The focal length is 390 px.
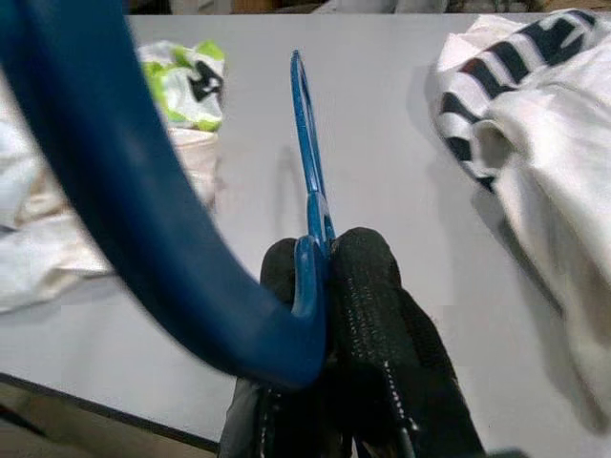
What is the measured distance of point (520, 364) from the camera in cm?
18.8

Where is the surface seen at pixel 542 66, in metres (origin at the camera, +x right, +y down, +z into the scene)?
(0.180, -0.120, 0.291)

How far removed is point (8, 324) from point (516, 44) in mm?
378

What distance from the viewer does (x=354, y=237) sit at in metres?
0.081

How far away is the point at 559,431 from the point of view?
0.166 meters

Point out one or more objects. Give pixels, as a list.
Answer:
- hanger [307, 162]

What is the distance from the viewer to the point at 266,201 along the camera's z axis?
27.4 cm

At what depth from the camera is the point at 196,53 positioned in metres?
0.401

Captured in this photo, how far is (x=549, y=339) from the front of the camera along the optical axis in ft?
0.644

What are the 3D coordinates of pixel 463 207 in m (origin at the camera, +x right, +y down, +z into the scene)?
(0.113, -0.012, 0.274)

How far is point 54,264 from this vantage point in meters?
0.201

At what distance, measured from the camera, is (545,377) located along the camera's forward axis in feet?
0.599

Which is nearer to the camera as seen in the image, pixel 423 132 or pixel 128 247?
pixel 128 247

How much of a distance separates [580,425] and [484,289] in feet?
0.247

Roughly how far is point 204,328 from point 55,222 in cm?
21.1

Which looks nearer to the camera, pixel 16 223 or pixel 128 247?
pixel 128 247

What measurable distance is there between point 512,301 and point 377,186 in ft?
0.404

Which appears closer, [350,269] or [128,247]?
[128,247]
